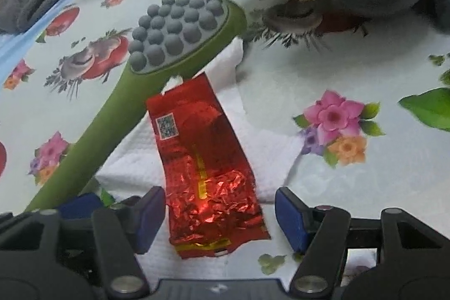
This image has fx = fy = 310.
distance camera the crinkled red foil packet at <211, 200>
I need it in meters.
0.167 m

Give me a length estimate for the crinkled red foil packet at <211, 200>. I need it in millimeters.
102 mm

